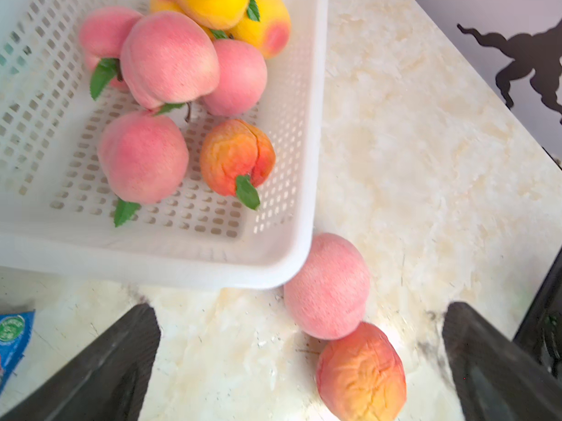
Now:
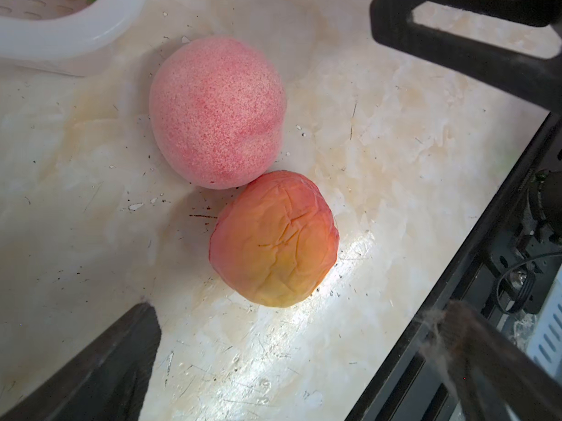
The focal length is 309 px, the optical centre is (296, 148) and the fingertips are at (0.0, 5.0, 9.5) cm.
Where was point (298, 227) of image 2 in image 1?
[384, 377]
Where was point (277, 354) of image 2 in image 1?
out of view
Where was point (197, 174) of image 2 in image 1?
[317, 332]
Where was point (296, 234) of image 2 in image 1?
[383, 381]
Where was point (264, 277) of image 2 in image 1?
[362, 412]
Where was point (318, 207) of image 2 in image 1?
[395, 360]
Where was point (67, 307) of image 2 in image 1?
out of view
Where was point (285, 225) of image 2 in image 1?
[376, 374]
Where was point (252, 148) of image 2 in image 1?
[352, 317]
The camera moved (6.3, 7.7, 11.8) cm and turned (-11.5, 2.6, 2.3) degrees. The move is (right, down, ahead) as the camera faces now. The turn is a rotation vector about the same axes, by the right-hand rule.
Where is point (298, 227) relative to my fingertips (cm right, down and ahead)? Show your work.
In image 1: (384, 377)
Lens distortion: small
Corrected for the turn = (384, 377) rotated by (11.5, -2.6, -2.3) degrees = (367, 288)
Disparity in x = 367 − 298 = 69 px
Pixels from centre = 367 − 296 = 71 px
Depth = (focal length × move right − pixels from centre × move ahead) / disparity = (309 × 6.3 − 71 × 11.8) / 69 = (1946.7 − 837.8) / 69 = 1108.9 / 69 = 16.1 cm
Right of the camera ≈ 0.1 cm
Down from the camera ≈ 3.9 cm
From the fingertips = (right, down, depth) − fingertips = (0.1, 3.9, 16.1) − (0.0, 5.0, 9.5) = (0.1, -1.1, 6.6) cm
Between the fingers? no
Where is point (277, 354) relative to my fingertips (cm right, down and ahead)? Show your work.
In image 1: out of view, so can't triangulate
Depth ≈ 20.5 cm
Right of the camera ≈ -1.2 cm
Down from the camera ≈ 12.8 cm
From the fingertips = (right, down, depth) − fingertips = (-1.2, 12.8, 20.5) − (0.0, 5.0, 9.5) = (-1.2, 7.8, 11.0) cm
Between the fingers? no
